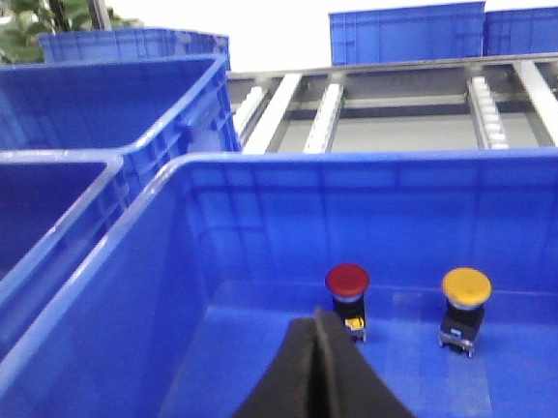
Q1. Does the orange-yellow round-capped button at pixel <467, 285> measure under 0.051 m across?
A1. yes

Q2. Which way, left or right, should the orange-yellow round-capped button at pixel <467, 285> be dragged across the image to reach the glossy red round-capped button at pixel <346, 280>?
A2. left

Q3. If the robot picked up the glossy red round-capped button at pixel <346, 280>, would it need to carry it left or right to reach the deep blue plastic crate at pixel <439, 31>?
A3. right

Q4. Does the glossy red round-capped button at pixel <346, 280> come in narrower than 0.06 m?
A4. yes

Q5. Can you tell whether the deep blue plastic crate at pixel <439, 31> is farther from the camera or closer to it than the glossy red round-capped button at pixel <346, 280>?
A5. farther

Q6. Compared to the deep blue plastic crate at pixel <439, 31>, which way vertically is the glossy red round-capped button at pixel <346, 280> in the image, down or up?
A6. down

Q7. Would getting the deep blue plastic crate at pixel <439, 31> to the orange-yellow round-capped button at pixel <467, 285> involve moving it closer to the camera or farther from the camera?
A7. closer

